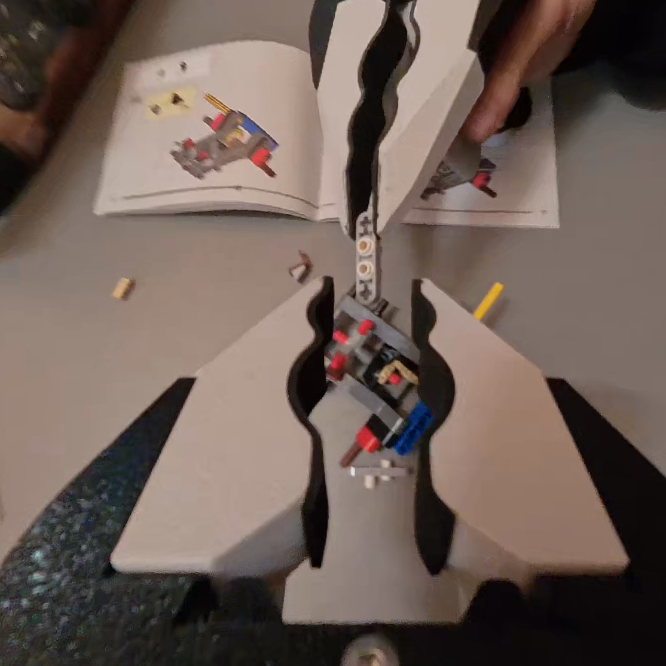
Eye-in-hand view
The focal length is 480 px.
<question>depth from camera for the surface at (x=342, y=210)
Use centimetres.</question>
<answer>The depth is 16.7cm.</answer>
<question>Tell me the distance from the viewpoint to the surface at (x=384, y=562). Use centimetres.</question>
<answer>It's about 23.2cm away.</answer>
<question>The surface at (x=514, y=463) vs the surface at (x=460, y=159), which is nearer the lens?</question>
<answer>The surface at (x=514, y=463).</answer>
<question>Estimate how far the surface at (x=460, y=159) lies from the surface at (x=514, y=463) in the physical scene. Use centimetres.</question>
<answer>It's about 14.7cm.</answer>
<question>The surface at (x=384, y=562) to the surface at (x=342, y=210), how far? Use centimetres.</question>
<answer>It comes to 16.8cm.</answer>
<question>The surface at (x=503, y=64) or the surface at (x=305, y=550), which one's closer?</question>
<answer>Closer: the surface at (x=305, y=550)</answer>
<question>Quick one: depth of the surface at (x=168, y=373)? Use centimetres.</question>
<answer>Its depth is about 27.0cm.</answer>
